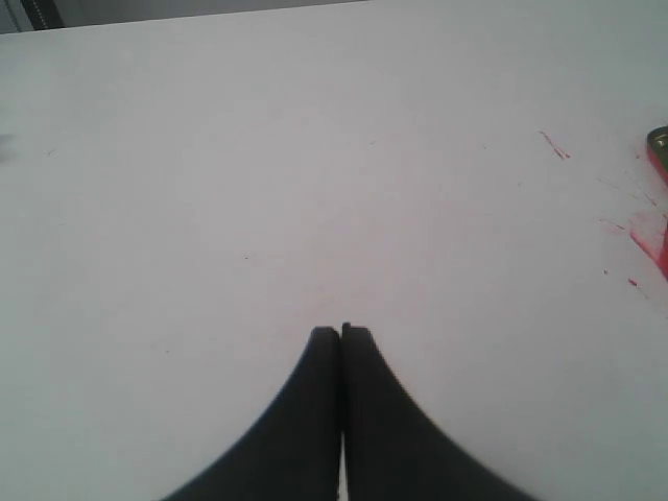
What's the distance to point (217,189) from the camera position? Give it in cm. Roughly is fine.
41 cm
what's the real distance point (540,126) to point (309,33)
Give it in cm. Roughly is fine.
29 cm
Okay, how far behind point (529,403) does point (215,152) sit? Give it in cm. Roughly is fine.
19 cm
Does point (540,126) appear closer to the camera than point (309,33) in this picture?
Yes
depth from camera for point (90,215)
Give it in cm. Roughly is fine.
39 cm
Find the depth of point (605,152). Give it in cm. Roughly is fine.
42 cm
